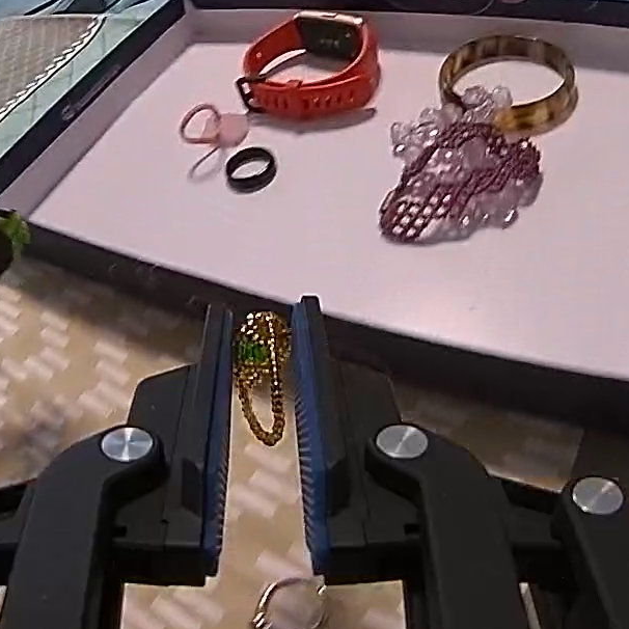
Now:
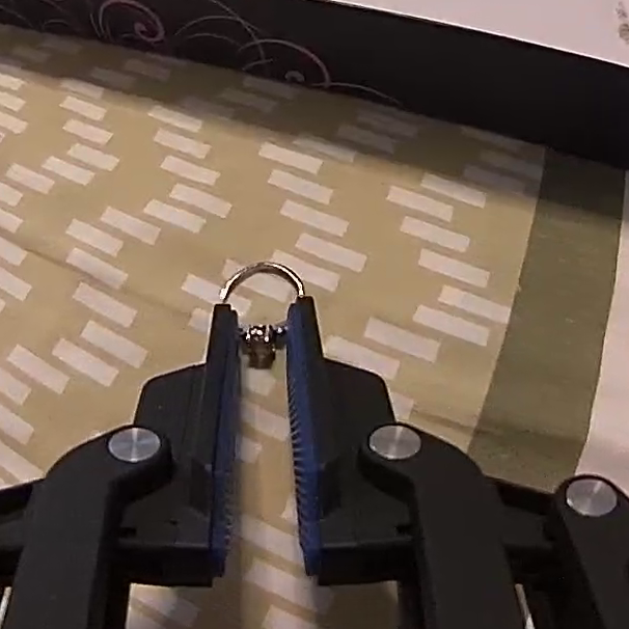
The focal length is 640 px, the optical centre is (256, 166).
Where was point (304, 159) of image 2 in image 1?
hidden
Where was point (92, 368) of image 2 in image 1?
[182, 621]
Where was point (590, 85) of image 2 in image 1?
[615, 393]
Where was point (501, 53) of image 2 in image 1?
[533, 371]
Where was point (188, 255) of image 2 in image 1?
[262, 536]
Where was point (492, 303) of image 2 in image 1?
hidden
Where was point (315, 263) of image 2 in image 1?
hidden
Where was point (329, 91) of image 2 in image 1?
[392, 380]
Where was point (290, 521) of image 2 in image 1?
out of view
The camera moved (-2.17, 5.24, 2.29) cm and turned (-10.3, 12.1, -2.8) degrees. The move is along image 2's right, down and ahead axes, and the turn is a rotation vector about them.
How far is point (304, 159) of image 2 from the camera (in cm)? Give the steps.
In image 1: hidden, so can't triangulate
Depth ≈ 16.1 cm
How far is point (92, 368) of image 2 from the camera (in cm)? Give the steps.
In image 1: (182, 621)
Lens distortion: too large to triangulate
Depth ≈ 13.0 cm
